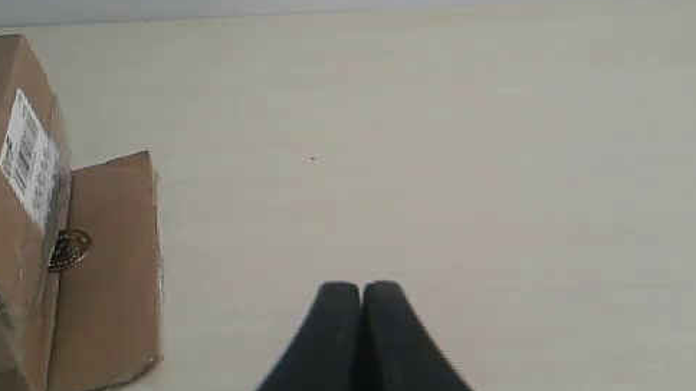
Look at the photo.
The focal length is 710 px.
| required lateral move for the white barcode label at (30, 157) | left |
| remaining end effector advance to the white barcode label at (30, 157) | 23.0 cm |
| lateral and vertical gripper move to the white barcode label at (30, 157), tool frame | left by 16.0 cm, down by 6.1 cm |
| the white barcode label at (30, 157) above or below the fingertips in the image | above |
